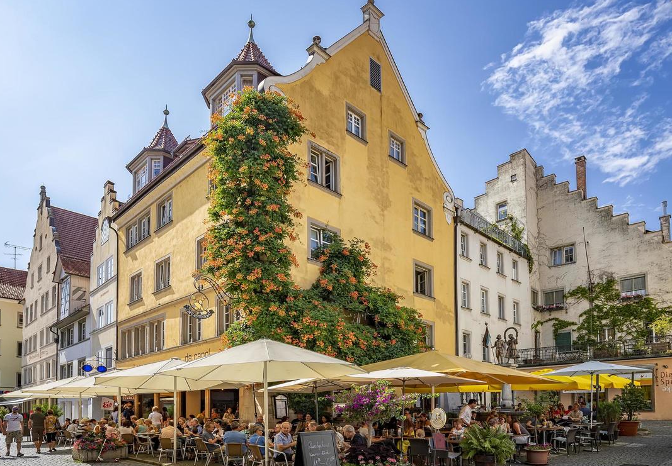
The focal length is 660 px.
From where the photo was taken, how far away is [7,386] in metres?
57.8

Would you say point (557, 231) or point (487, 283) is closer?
point (487, 283)

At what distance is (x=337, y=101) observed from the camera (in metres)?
25.1

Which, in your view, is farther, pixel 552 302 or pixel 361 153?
pixel 552 302

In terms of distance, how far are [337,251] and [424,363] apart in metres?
8.31

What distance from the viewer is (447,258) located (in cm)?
3060

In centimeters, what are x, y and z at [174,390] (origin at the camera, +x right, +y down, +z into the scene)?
(-421, 409, 1730)

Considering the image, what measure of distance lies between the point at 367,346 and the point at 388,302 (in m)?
2.38

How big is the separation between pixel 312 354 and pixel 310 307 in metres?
6.62

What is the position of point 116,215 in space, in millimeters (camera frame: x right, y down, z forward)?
(-10927, -885, 33104)

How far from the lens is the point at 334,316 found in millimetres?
21030

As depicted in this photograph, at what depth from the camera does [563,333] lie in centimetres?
3982

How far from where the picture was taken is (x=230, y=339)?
19506mm

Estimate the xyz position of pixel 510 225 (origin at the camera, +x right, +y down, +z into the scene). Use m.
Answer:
(11.02, -0.48, 41.55)

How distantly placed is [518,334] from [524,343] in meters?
1.07

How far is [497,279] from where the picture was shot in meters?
35.6

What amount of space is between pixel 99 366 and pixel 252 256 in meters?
12.0

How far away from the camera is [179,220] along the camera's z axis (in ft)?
86.3

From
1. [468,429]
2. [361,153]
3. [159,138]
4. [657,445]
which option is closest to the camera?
[468,429]

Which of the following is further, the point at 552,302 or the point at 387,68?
the point at 552,302

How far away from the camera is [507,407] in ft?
85.3

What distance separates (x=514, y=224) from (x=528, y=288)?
4.14 meters

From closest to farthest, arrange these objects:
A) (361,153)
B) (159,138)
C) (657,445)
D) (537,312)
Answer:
(657,445) → (361,153) → (159,138) → (537,312)
